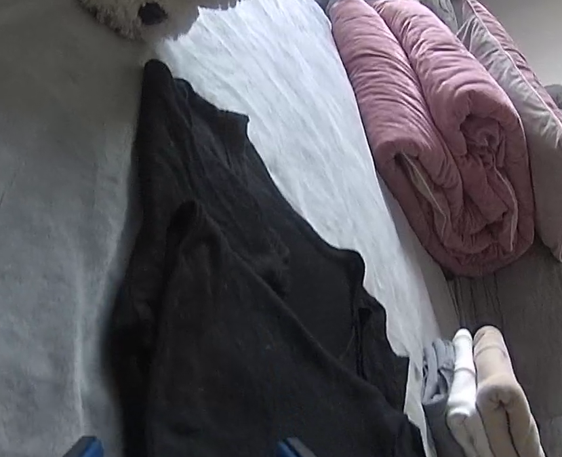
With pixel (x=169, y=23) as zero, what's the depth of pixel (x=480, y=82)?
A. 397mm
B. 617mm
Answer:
B.
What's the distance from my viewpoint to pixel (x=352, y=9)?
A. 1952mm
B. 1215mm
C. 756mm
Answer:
B.
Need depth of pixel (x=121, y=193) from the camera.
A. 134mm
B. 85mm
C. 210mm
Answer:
C.
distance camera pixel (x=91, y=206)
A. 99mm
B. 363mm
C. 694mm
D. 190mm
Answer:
D.
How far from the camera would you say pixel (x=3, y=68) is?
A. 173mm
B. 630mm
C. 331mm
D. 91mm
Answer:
A.
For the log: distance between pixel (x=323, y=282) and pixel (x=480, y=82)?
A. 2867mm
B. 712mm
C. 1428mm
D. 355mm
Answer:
B.
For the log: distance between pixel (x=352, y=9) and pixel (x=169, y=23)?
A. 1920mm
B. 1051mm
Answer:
B.
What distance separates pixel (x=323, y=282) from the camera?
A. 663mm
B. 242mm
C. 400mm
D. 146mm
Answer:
C.
